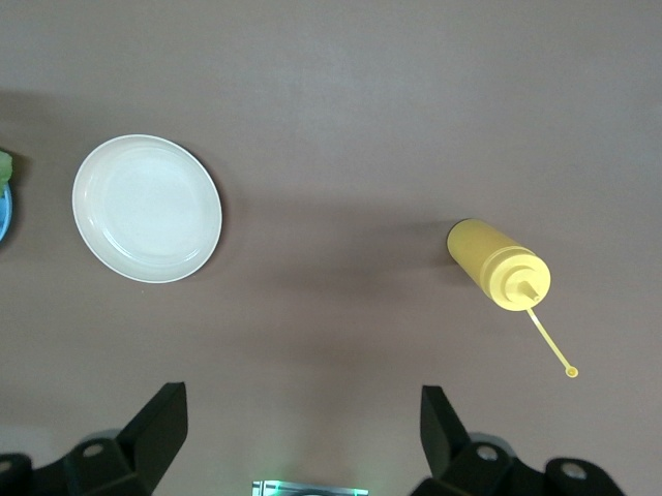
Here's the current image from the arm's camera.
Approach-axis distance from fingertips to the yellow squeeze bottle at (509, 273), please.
Still 8.9 inches.
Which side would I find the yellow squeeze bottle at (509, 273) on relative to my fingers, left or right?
Right.
